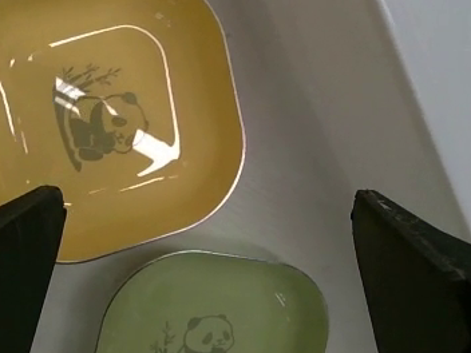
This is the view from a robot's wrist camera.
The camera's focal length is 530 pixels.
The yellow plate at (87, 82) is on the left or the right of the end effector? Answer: left
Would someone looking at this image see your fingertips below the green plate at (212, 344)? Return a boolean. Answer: false
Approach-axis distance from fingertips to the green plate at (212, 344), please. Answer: 3 cm
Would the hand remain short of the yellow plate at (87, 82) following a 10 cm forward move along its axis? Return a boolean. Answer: true
